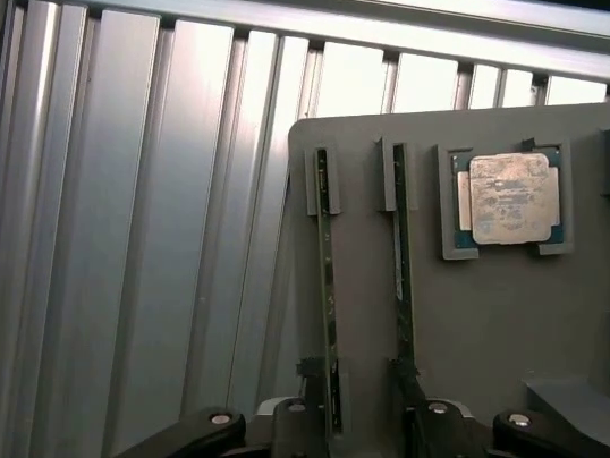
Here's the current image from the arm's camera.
How far away does the holder at (494, 315) sit from the point where this was shot in cm? Digits only.
22.6
Can you measure the ram at (328, 272) to the holder at (494, 315) in cm? Digits only.
8.9
For this image, determine the depth of the ram at (328, 272). I need it in cm. Digits only.
22.0
Are the camera and the spot at (472, 76) more than 10 centimetres apart? Yes or no?
Yes
Camera-to-spot at (208, 354) range in cm? Digits only.
24.1
depth of the spot at (497, 265)
I need it in cm. Digits only.
22.4
Please report the distance between the lens and the spot at (425, 304). I need it in cm. Digits only.
22.7
